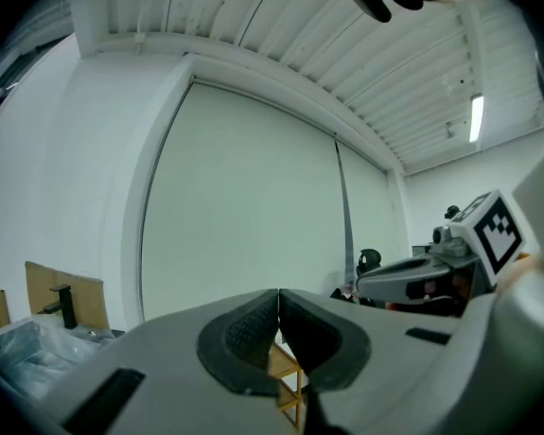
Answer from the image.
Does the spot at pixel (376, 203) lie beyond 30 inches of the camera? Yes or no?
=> Yes
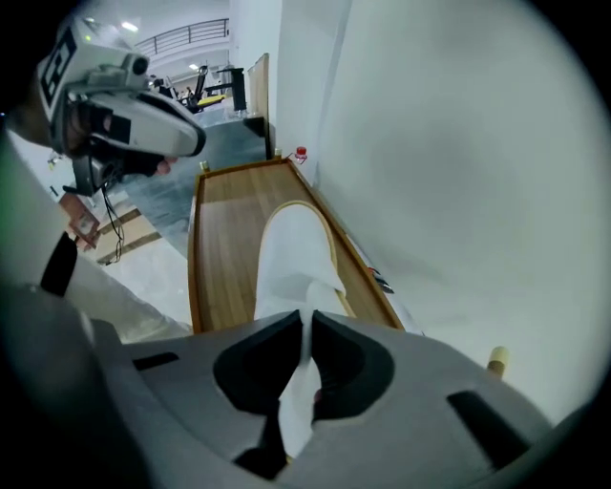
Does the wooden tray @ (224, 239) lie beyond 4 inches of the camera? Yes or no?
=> Yes
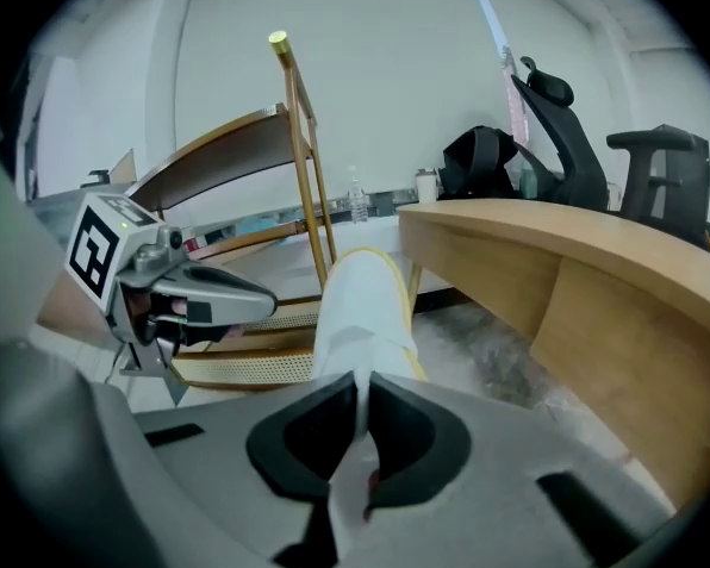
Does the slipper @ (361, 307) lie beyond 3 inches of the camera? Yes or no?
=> Yes
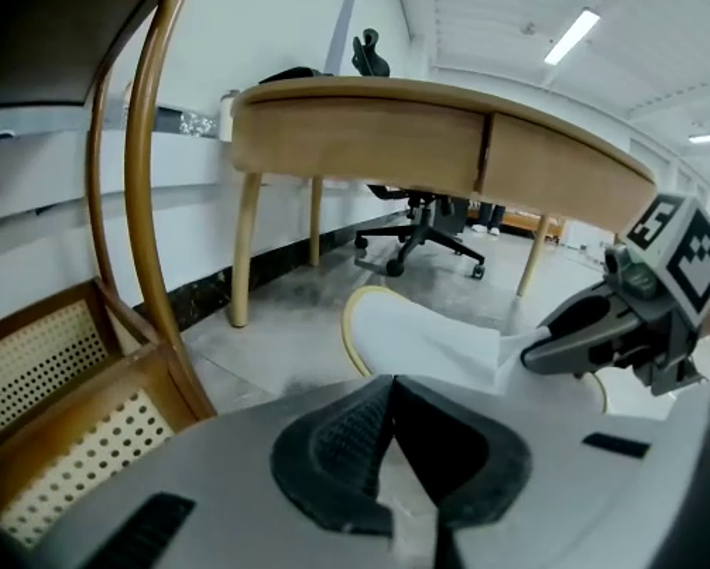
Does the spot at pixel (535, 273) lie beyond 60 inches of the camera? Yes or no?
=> No
